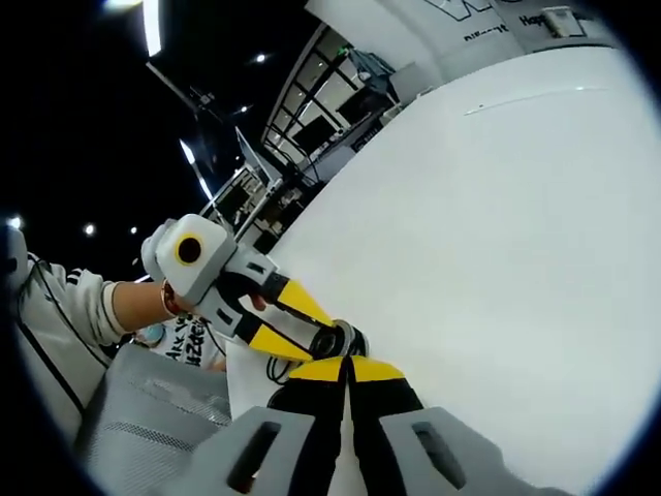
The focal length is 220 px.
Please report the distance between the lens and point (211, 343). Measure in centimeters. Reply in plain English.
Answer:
The camera is separated from point (211, 343) by 78.5 centimeters.
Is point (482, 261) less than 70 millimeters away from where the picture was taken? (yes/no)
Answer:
no
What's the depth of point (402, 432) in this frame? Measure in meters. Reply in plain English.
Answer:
Along the camera's viewing axis, point (402, 432) is 0.044 meters out.
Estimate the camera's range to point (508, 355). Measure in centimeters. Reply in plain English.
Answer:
Looking through the camera, point (508, 355) is about 7.0 centimeters away.
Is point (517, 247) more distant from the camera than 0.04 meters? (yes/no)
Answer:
yes
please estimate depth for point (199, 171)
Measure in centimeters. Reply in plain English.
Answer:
The depth of point (199, 171) is 354.0 centimeters.
